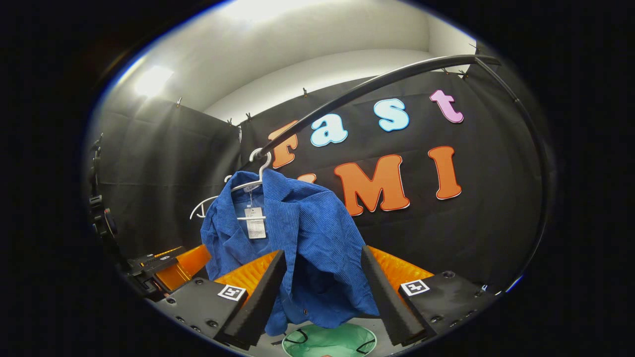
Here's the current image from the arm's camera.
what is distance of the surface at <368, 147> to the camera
Approximately 32.4 in

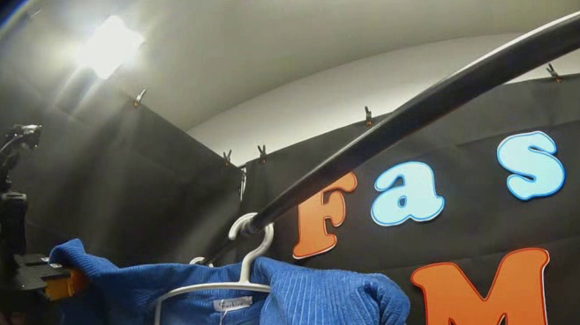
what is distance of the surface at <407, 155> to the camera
Approximately 35.7 in

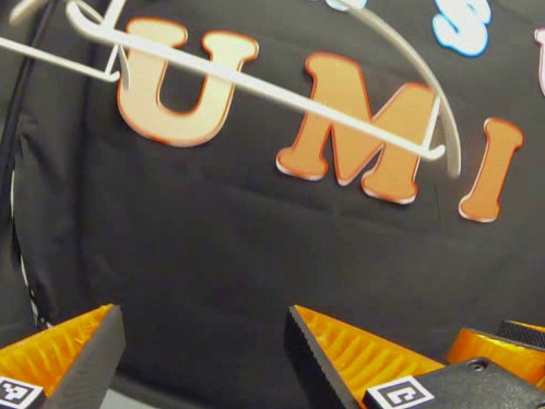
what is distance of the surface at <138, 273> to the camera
Approximately 30.7 in

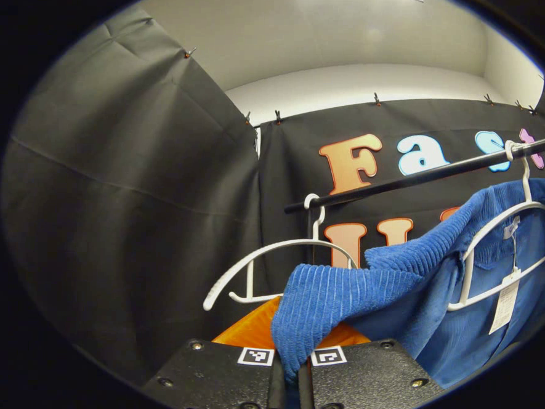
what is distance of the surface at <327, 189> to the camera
Approximately 29.7 in

